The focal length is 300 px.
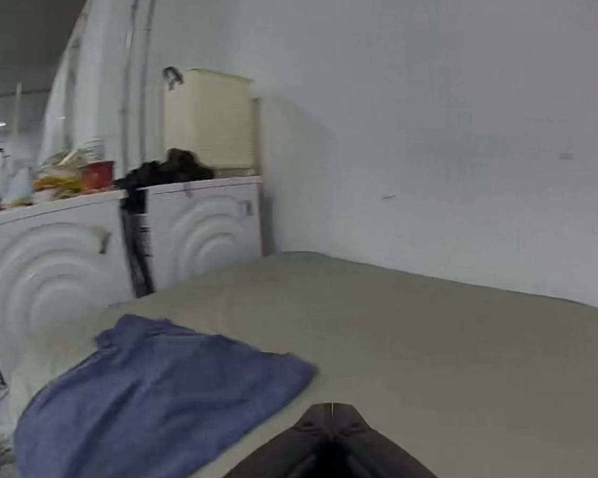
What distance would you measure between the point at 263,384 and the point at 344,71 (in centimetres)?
120.6

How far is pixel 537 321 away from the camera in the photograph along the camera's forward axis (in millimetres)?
586

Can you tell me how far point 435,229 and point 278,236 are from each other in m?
0.798

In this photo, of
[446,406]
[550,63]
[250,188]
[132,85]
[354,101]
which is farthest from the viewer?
[132,85]

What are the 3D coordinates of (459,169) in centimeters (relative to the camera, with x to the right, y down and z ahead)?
(54.6, -25.4, 93.6)

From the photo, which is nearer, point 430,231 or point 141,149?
point 430,231

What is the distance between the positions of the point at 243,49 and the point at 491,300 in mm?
1724

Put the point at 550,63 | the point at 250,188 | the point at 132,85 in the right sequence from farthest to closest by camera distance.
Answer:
the point at 132,85
the point at 250,188
the point at 550,63

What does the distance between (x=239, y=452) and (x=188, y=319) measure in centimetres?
43.8

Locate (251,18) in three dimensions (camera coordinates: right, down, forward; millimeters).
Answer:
(-307, -1264, 1456)

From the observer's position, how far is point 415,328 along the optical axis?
61.8 cm

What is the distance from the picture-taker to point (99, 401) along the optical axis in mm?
391

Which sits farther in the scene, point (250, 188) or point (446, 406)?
point (250, 188)

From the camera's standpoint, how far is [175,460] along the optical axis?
0.982 feet

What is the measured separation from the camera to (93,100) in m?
1.447

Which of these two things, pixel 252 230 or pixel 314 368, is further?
pixel 252 230

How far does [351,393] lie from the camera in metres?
0.422

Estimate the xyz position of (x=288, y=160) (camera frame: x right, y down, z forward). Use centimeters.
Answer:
(-5.7, -37.4, 143.1)

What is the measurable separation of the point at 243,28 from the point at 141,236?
132.0cm

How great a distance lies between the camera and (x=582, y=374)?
0.352 m

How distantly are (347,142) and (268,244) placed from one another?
686 millimetres

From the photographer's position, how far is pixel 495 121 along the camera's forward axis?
0.825 metres

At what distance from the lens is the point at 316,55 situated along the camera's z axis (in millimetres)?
1227
